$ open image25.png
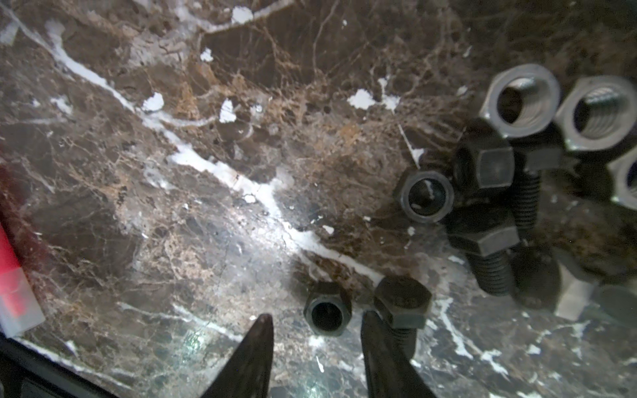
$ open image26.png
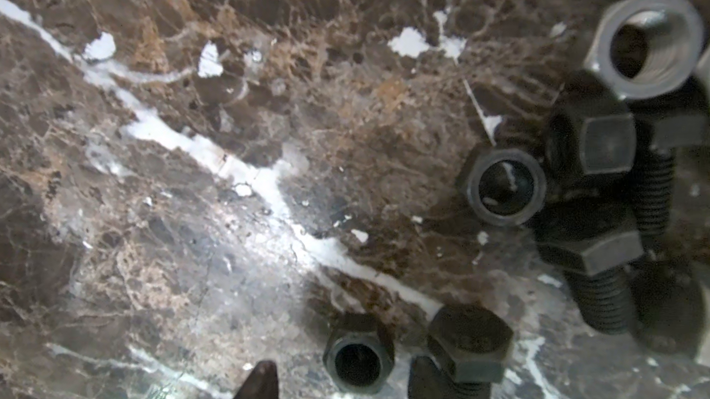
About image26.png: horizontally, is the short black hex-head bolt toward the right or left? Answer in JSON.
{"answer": "right"}
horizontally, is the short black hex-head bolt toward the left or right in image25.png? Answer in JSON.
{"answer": "right"}
